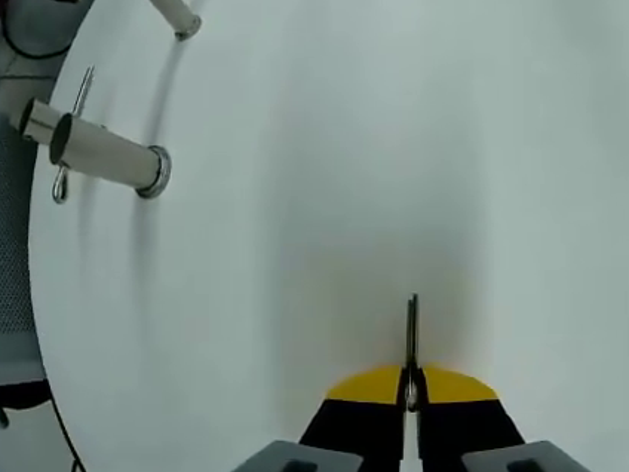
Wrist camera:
### How far back from the lens is the spot at pixel (x=316, y=165)? Answer in a sentence.
The z-distance from the camera to the spot at pixel (x=316, y=165) is 12.9 centimetres.

### i need the depth for the spot at pixel (x=209, y=217)
Answer in a sentence.
The distance between the lens and the spot at pixel (x=209, y=217) is 13.8 centimetres.

### Which of the spot at pixel (x=562, y=224) and the spot at pixel (x=330, y=42) is the camera farther from? Answer in a sentence.
Looking at the spot at pixel (x=562, y=224) and the spot at pixel (x=330, y=42), the one further back is the spot at pixel (x=330, y=42).

### What distance separates the spot at pixel (x=330, y=42) from the spot at pixel (x=497, y=30)? Answer in a sentence.
The distance of the spot at pixel (x=330, y=42) from the spot at pixel (x=497, y=30) is about 8.6 centimetres.

### What's the as-the-crow-flies distance from the spot at pixel (x=316, y=165) to the spot at pixel (x=209, y=217)? Answer in a sentence.
The estimated distance from the spot at pixel (x=209, y=217) to the spot at pixel (x=316, y=165) is 5.4 centimetres.

### How far does the spot at pixel (x=606, y=319) lie from the point of view of this shot? Answer in a sentence.
As far as I can tell, the spot at pixel (x=606, y=319) is 9.7 centimetres from the camera.

### How far apart are the spot at pixel (x=606, y=319) and the spot at pixel (x=562, y=224) in real space, point to point? Answer in a sentence.
Going straight from the spot at pixel (x=606, y=319) to the spot at pixel (x=562, y=224) covers 5.5 centimetres.

### What's the depth of the spot at pixel (x=497, y=30) in this frame? Answer in a sentence.
Measured from the camera, the spot at pixel (x=497, y=30) is 11.4 centimetres away.

